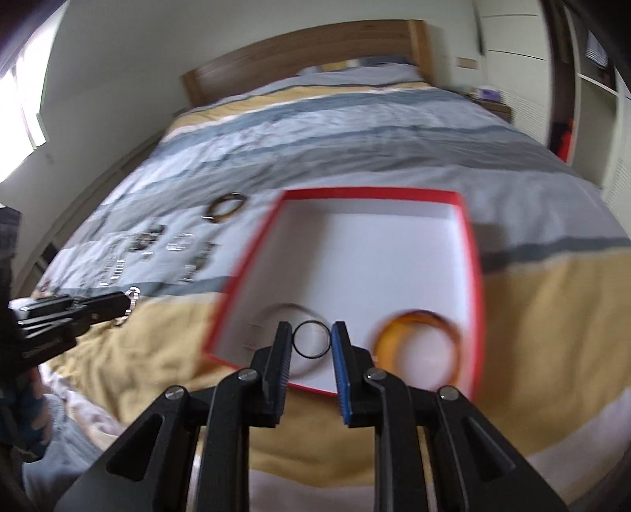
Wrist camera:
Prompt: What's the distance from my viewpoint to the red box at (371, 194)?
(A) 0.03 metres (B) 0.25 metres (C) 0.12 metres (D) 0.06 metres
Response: (B)

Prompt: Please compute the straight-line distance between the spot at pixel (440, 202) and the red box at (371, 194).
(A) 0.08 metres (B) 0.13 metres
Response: (A)

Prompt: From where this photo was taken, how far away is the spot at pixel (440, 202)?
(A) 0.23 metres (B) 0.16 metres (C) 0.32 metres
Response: (A)

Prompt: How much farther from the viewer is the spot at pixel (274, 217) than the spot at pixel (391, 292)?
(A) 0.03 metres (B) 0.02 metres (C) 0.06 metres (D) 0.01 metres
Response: (C)

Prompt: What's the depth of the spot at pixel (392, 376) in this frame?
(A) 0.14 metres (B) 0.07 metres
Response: (B)

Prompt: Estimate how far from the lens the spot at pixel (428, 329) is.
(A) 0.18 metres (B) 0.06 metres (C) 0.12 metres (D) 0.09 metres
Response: (A)

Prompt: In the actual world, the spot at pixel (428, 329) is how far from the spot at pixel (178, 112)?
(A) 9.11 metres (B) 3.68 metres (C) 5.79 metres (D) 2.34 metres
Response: (D)

